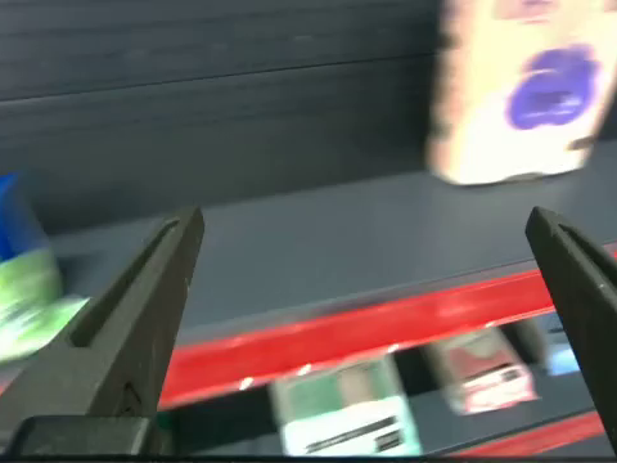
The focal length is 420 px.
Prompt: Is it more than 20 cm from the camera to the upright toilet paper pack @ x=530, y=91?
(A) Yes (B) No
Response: (A)

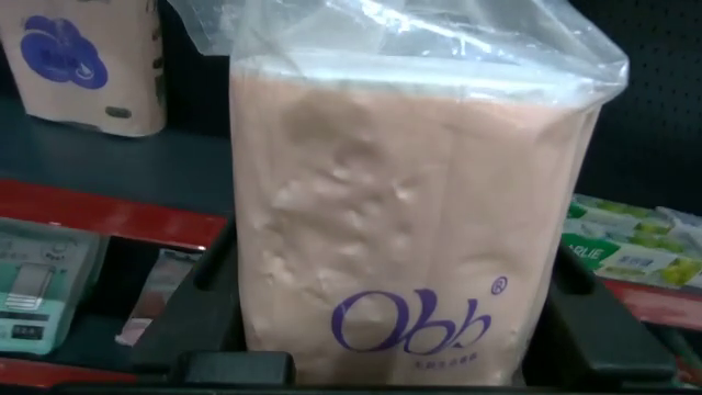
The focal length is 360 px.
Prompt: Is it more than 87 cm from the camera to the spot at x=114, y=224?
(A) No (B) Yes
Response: (A)

